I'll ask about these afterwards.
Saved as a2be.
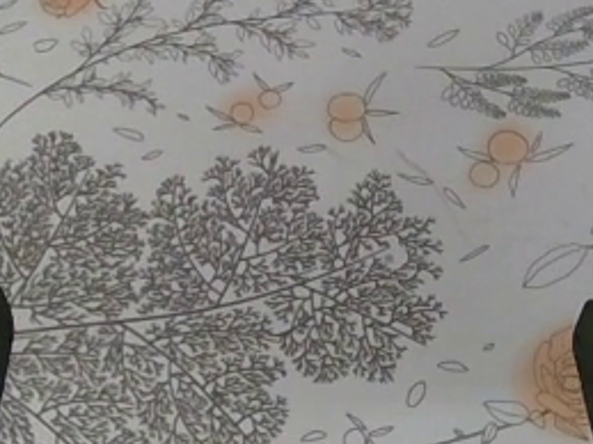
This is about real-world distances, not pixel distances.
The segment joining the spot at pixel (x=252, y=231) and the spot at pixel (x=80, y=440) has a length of 72 millimeters.
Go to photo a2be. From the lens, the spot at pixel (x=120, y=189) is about 256 millimeters away.
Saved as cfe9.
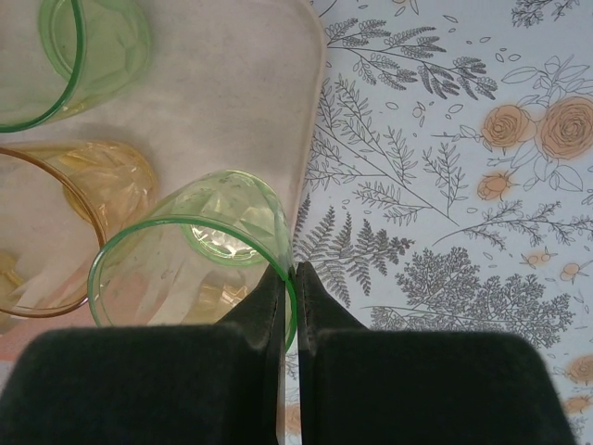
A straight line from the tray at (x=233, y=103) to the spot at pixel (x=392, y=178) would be 114 millimeters long.
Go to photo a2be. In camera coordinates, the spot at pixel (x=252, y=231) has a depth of 252 millimeters.
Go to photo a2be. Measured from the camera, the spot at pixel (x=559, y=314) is 246 millimeters away.
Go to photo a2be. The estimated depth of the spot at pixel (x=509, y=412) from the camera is 239 millimeters.
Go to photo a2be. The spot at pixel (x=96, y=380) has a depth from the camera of 241 millimeters.
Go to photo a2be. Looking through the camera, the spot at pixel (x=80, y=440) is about 237 millimeters away.
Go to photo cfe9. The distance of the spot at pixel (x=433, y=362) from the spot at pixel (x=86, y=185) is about 168 millimeters.
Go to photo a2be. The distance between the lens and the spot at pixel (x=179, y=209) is 254 millimeters.
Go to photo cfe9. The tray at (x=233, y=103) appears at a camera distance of 225 millimeters.
